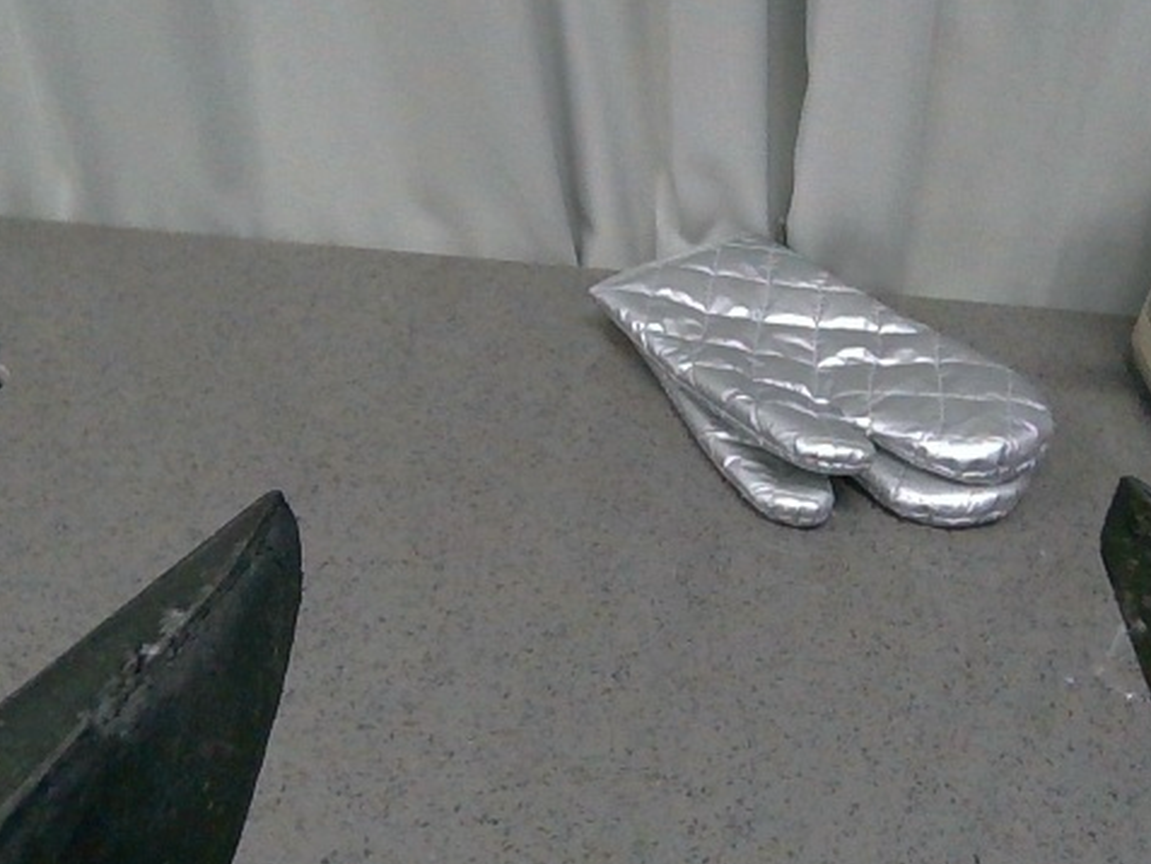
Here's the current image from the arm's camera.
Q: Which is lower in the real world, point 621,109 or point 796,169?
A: point 796,169
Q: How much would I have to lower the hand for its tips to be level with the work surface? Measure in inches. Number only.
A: 11.1
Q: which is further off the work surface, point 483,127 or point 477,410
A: point 483,127
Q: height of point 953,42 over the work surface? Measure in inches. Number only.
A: 7.2
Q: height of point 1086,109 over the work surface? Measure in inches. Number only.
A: 5.9
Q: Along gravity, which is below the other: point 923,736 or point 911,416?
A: point 923,736
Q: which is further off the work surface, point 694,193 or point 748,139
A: point 748,139
